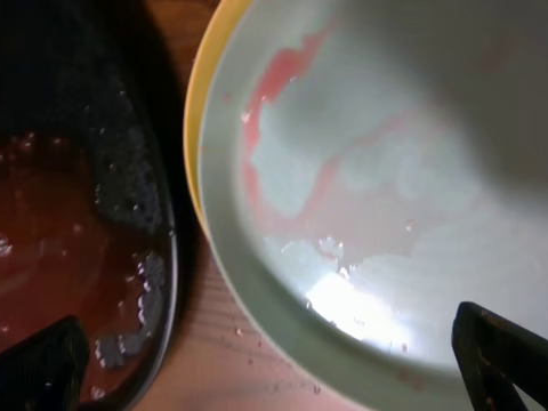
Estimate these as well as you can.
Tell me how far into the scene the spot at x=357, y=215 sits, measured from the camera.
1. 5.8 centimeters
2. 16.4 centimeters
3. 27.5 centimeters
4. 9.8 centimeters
2
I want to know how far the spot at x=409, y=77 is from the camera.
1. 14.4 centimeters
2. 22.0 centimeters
1
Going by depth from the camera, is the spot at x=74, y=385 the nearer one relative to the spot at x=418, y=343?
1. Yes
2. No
1
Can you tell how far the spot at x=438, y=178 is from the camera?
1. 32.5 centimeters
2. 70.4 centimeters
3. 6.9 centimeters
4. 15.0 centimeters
4
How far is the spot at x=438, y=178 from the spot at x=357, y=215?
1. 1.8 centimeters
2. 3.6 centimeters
2
